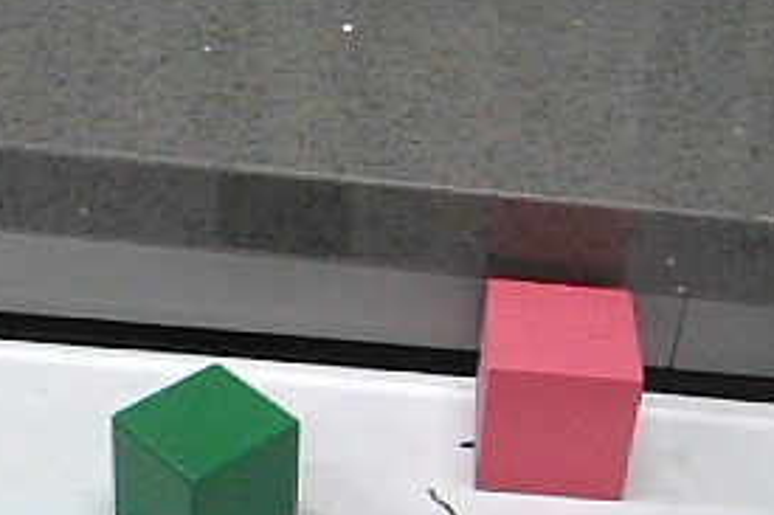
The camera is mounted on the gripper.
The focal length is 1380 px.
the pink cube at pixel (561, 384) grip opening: 6cm
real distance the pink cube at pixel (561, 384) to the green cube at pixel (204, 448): 13cm
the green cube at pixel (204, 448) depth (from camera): 48cm
